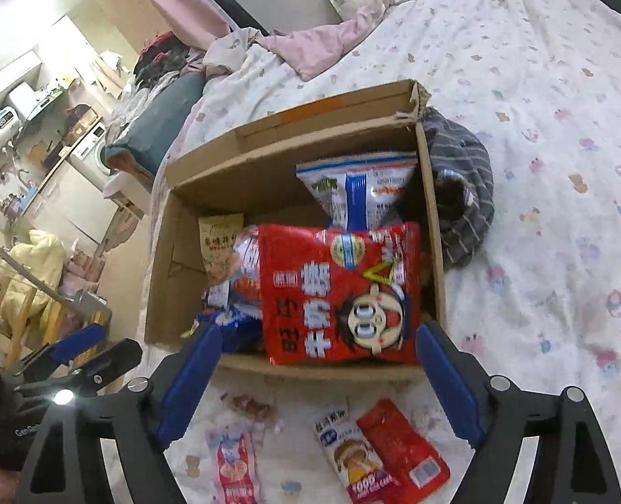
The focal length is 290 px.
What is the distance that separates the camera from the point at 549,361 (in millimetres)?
161

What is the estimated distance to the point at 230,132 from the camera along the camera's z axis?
42.2cm

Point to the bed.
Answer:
(566, 170)

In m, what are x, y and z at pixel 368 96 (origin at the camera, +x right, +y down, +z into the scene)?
(0.076, -0.208, 0.343)

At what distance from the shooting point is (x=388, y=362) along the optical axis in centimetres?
18.8

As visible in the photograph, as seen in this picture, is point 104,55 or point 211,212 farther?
point 104,55

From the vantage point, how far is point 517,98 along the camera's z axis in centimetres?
30.0

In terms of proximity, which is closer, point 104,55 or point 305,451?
point 305,451

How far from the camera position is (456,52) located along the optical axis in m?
0.418

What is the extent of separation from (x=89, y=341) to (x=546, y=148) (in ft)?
1.681

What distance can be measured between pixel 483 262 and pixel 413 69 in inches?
16.57

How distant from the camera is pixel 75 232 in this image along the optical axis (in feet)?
6.030

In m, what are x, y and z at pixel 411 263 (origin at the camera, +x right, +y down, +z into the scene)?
(0.073, 0.008, 0.200)

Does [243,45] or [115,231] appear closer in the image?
[243,45]

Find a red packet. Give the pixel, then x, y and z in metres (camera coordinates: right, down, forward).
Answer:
(406,448), at (0.074, 0.155, 0.180)

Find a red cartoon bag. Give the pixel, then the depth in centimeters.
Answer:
[340,297], 19.5 centimeters

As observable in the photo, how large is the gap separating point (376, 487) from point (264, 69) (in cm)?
86.3

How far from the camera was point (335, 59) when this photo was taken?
2.132ft

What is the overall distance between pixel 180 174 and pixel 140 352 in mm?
241

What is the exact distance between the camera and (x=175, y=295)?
0.300 metres

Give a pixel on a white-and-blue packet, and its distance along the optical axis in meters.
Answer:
[344, 453], 0.188 meters
